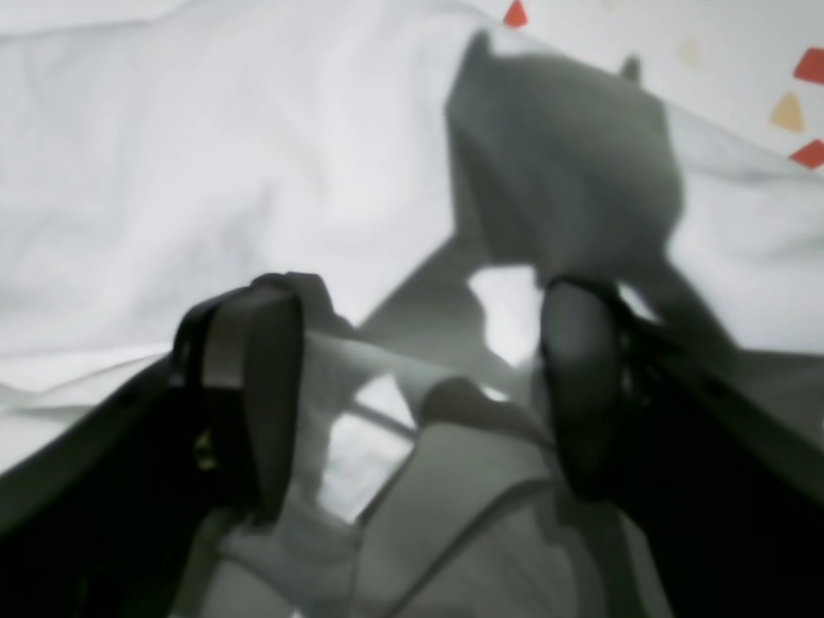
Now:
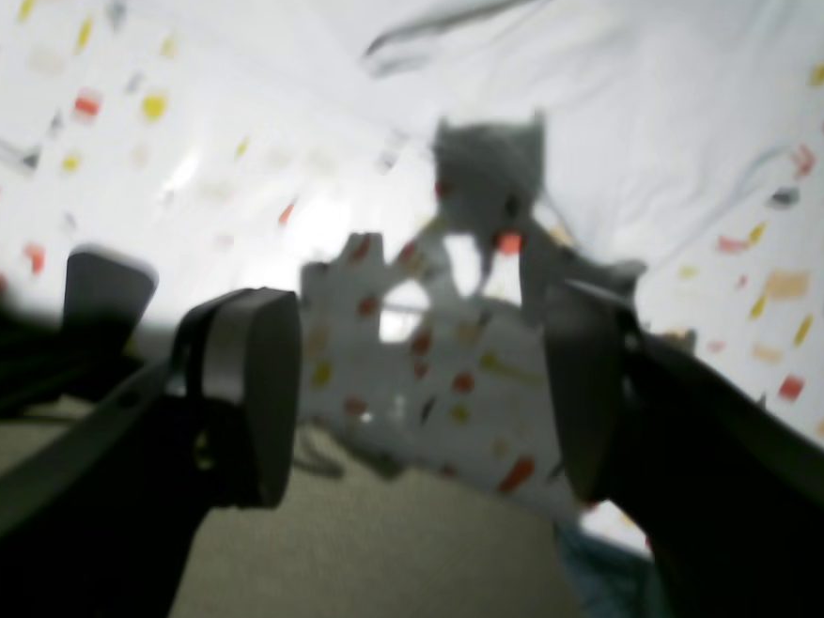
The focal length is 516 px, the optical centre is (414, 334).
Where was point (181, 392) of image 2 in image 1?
on the gripper
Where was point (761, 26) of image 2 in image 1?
out of view
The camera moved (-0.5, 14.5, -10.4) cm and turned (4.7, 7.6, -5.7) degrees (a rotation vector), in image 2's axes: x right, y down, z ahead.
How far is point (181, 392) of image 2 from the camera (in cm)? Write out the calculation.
In image 1: it moves with the camera, so can't triangulate
Estimated depth ≈ 7.9 cm
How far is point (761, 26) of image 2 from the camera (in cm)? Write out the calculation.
In image 1: out of view, so can't triangulate
Estimated depth ≈ 20.7 cm
